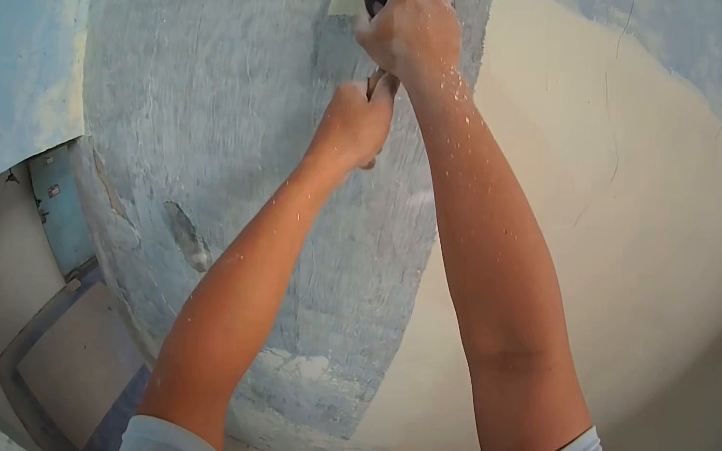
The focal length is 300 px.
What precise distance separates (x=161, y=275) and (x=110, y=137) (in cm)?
41.8

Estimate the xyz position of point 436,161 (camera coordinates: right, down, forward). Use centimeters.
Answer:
(6.2, -5.3, 23.7)

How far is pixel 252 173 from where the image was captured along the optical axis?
0.480 m

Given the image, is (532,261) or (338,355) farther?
(338,355)

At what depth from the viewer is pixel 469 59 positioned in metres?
0.322

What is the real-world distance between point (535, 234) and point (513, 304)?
2.19 inches

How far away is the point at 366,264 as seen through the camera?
1.697 ft

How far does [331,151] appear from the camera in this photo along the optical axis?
9.83 inches

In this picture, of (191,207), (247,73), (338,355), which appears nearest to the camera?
(247,73)

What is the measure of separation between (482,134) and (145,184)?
0.698 metres

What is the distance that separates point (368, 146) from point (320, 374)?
69.1cm

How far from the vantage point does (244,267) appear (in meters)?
0.216

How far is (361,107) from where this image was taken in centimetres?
25.8

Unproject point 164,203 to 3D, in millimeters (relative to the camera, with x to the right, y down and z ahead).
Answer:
(-455, -51, 577)

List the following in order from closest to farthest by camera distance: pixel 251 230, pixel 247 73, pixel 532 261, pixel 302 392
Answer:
1. pixel 532 261
2. pixel 251 230
3. pixel 247 73
4. pixel 302 392

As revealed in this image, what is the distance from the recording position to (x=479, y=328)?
0.675 ft

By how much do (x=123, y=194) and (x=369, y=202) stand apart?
0.661m

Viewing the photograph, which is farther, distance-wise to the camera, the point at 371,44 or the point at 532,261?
the point at 371,44

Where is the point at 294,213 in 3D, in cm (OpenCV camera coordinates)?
(-5.4, -1.0, 23.5)

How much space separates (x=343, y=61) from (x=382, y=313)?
17.84 inches

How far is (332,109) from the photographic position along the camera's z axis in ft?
0.893

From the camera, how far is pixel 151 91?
0.440 metres
